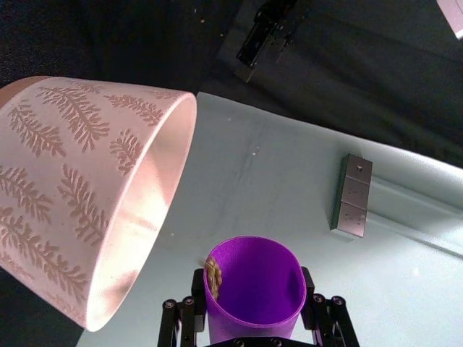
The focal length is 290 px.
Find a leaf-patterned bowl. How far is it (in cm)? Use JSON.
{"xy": [94, 152], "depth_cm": 10.0}
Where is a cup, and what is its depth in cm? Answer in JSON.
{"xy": [262, 290], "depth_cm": 16.1}
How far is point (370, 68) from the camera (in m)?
0.77
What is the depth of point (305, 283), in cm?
14.2
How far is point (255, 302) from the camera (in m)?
0.16
